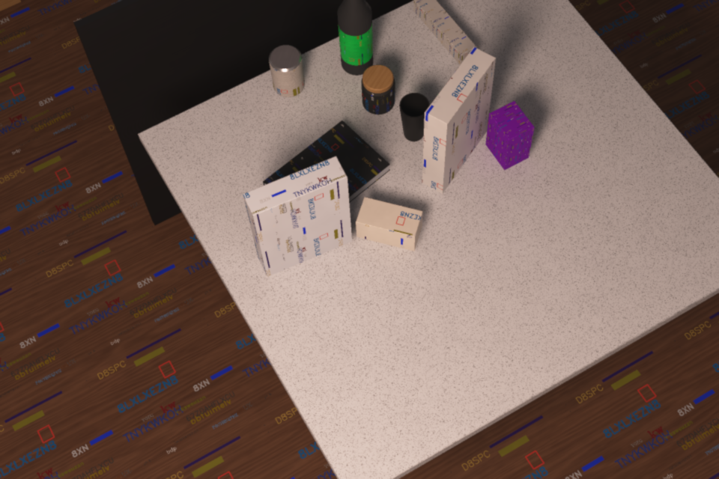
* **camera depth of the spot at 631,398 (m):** 3.24
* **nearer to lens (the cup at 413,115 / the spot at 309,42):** cup at 413,115
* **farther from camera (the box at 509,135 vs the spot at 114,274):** spot at 114,274
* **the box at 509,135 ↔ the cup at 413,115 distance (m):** 0.25
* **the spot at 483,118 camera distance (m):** 2.56
